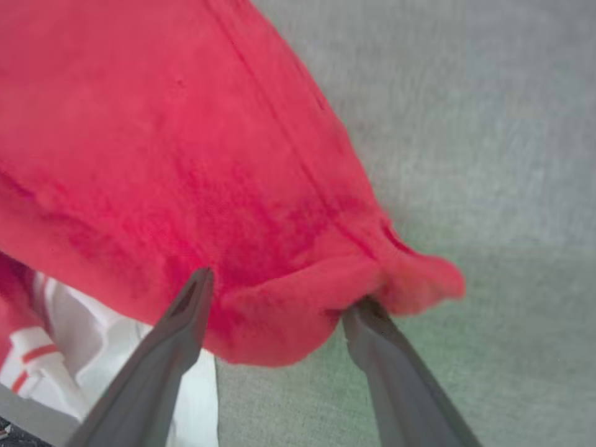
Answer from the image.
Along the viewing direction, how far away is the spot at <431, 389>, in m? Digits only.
0.066
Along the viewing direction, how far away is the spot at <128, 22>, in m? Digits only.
0.131
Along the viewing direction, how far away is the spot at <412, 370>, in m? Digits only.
0.070
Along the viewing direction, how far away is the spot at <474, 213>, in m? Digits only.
0.125
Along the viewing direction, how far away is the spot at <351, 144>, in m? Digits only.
0.126
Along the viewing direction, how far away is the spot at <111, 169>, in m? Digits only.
0.140
